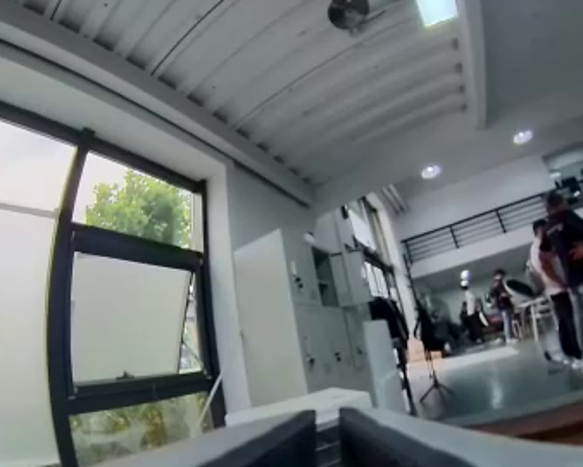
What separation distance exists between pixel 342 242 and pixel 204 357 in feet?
7.506

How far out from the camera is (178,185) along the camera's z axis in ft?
6.215

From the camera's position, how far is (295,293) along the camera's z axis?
133.5cm

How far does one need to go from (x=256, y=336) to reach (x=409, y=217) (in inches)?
232.66

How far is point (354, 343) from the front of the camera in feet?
5.419

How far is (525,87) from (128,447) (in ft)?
12.217

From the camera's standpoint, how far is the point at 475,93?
162.9 cm

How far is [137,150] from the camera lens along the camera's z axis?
163.5 cm

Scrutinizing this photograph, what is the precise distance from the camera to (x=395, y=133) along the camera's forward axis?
224.1 centimetres

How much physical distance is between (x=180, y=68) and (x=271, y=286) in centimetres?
144.7

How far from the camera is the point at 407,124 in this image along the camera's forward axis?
2.158 metres

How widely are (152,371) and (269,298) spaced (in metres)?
0.860

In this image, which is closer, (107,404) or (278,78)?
(107,404)

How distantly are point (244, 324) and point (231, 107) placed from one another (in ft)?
4.894

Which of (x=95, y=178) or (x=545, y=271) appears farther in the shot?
(x=545, y=271)

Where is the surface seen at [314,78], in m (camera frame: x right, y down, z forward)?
(0.138, -1.067, 1.709)

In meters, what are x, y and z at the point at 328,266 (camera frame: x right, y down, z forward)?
(0.262, 0.229, 1.827)

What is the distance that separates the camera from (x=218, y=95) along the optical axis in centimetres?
173.9

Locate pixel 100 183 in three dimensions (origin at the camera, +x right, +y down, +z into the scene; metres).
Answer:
(-1.141, -0.335, 1.435)

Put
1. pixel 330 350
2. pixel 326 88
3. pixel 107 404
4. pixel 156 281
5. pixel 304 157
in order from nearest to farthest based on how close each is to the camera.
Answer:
pixel 107 404 → pixel 330 350 → pixel 156 281 → pixel 326 88 → pixel 304 157

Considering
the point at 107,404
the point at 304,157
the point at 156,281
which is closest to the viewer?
the point at 107,404

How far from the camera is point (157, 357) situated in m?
1.405

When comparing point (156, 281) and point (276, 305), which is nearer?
point (276, 305)
